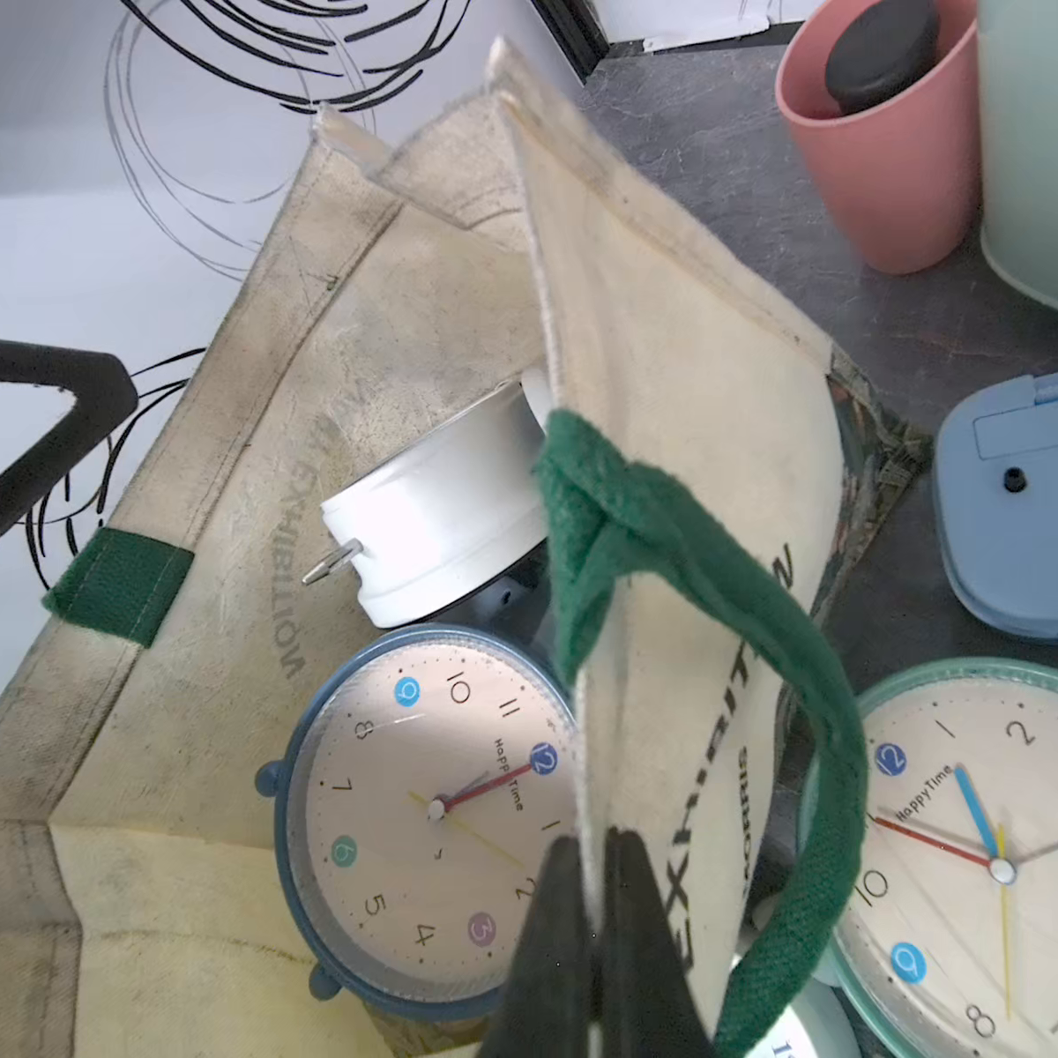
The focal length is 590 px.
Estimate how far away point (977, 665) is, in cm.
20.2
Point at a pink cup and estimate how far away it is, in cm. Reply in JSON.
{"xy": [894, 160], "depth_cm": 23.8}
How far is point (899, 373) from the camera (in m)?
0.291
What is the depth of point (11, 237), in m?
0.414
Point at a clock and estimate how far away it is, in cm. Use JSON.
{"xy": [418, 787], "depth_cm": 21.8}
